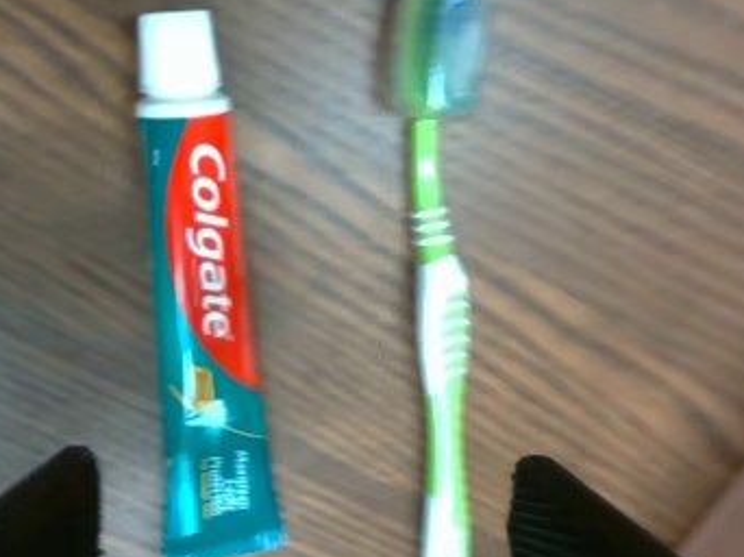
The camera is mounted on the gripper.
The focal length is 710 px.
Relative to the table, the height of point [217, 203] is 1 in.
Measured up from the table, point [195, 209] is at 1 in.
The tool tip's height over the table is 4 in.
